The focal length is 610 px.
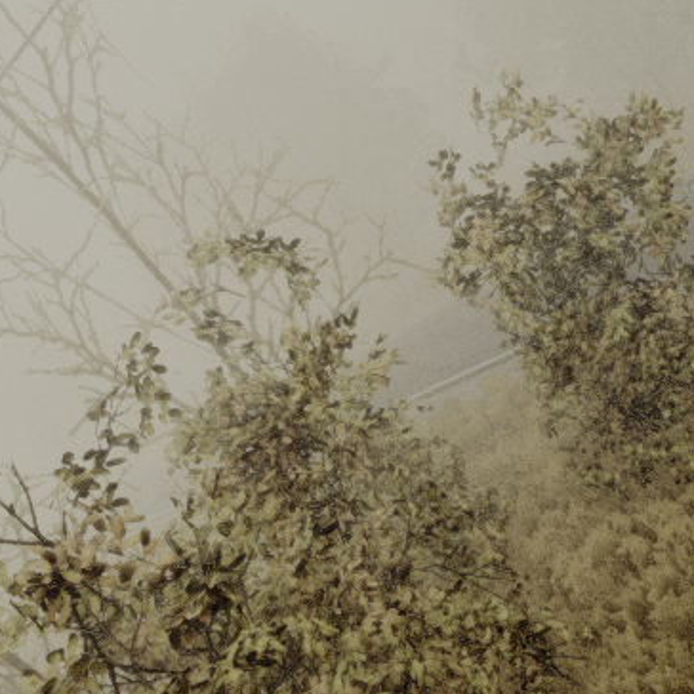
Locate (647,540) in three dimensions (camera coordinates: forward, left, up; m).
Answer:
(7.31, -3.70, -2.36)

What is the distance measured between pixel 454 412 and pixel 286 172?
1935 cm

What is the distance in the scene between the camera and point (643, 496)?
26.6 ft

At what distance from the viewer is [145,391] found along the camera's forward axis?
466cm

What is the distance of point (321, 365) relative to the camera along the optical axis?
5.04 m

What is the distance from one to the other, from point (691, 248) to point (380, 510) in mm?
11362

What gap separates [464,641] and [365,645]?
6.91ft

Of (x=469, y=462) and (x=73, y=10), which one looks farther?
(x=469, y=462)

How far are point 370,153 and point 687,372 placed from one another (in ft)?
106

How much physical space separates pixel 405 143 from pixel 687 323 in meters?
31.6

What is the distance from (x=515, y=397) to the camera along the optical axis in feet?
40.5

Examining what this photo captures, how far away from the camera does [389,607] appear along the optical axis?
551cm

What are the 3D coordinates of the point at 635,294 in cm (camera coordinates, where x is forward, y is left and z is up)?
(711, -352, 64)

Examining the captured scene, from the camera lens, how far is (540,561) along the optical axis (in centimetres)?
837

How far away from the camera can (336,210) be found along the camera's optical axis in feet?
95.3

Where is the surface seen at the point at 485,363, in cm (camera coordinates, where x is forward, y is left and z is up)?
(1543, -358, -39)

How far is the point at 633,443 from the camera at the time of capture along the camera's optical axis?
27.8 feet

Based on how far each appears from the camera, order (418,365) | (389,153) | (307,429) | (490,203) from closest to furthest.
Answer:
1. (307,429)
2. (490,203)
3. (418,365)
4. (389,153)

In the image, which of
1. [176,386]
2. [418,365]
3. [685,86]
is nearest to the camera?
[418,365]

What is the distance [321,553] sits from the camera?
4188mm

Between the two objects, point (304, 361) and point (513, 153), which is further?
point (513, 153)
